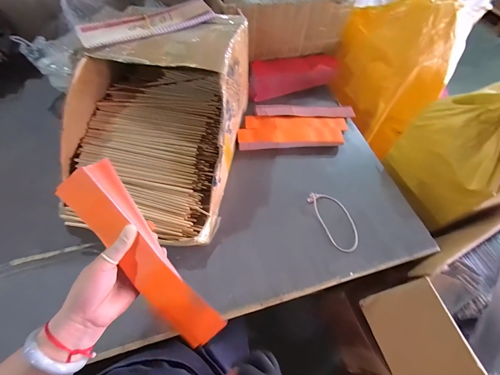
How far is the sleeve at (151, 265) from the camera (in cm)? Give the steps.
Edge pixels: (76, 169), (215, 335)
Actual span ≈ 29.0 cm
Span in the image = √((215 - 76)² + (335 - 169)²) = 217 px
Focal length ≈ 230 px
Distance from the camera = focal length × actual span / span in the image = 230 × 29.0 / 217 = 30.7 cm
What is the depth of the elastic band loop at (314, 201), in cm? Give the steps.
Edge pixels: (314, 192), (349, 252)
Actual span ≈ 15.7 cm
Span in the image = √((349 - 314)² + (252 - 192)²) = 69 px
Distance from the camera = focal length × actual span / span in the image = 230 × 15.7 / 69 = 52.3 cm
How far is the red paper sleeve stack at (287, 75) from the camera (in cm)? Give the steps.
Edge pixels: (248, 82), (334, 73)
Actual span ≈ 27.2 cm
Span in the image = √((334 - 248)² + (82 - 73)²) = 86 px
Distance from the camera = focal length × actual span / span in the image = 230 × 27.2 / 86 = 72.7 cm
